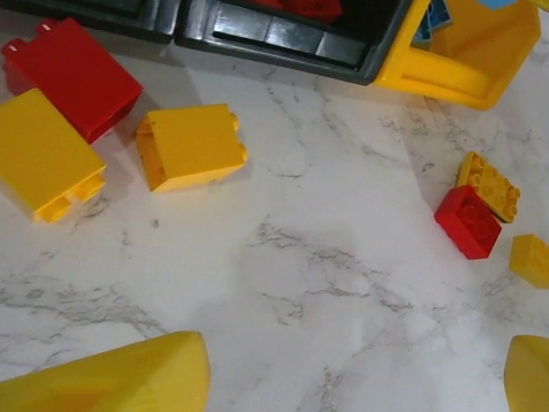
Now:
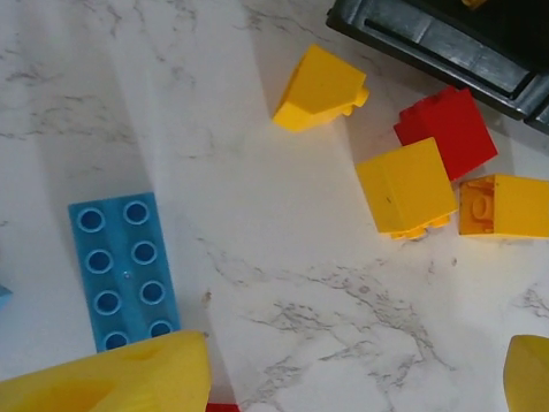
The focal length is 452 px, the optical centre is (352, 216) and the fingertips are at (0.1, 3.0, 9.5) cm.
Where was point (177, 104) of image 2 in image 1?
out of view
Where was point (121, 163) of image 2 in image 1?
out of view
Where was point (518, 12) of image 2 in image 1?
out of view
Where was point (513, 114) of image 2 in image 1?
[156, 37]
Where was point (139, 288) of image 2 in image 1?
out of view
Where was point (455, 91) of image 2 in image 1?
[55, 24]
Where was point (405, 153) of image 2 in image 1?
out of view
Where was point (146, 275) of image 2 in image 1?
out of view
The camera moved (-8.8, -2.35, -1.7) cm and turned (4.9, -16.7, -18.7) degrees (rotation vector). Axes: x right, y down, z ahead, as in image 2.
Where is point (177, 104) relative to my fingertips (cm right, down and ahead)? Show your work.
Match in image 1: out of view, so can't triangulate
Estimated depth ≈ 20.7 cm
Right of the camera = (x - centre x) × depth / focal length = (177 - 352) × 20.7 / 452 = -8.0 cm
Down from the camera = (y - centre y) × depth / focal length = (104 - 216) × 20.7 / 452 = -5.1 cm
From the fingertips = (right, down, depth) - fingertips = (-8.0, -5.1, 20.7) - (0.1, 3.0, 9.5) = (-8.1, -8.1, 11.2) cm
Is that point where the fingertips would close? no
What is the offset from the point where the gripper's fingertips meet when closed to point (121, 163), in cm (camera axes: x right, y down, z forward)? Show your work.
Match in image 1: out of view, so can't triangulate
Estimated depth ≈ 19.7 cm
Right of the camera = (x - centre x) × depth / focal length = (121 - 352) × 19.7 / 452 = -10.1 cm
Down from the camera = (y - centre y) × depth / focal length = (163 - 216) × 19.7 / 452 = -2.3 cm
From the fingertips = (right, down, depth) - fingertips = (-10.1, -2.3, 19.7) - (0.1, 3.0, 9.5) = (-10.2, -5.3, 10.2) cm
Is that point where the fingertips would close? no
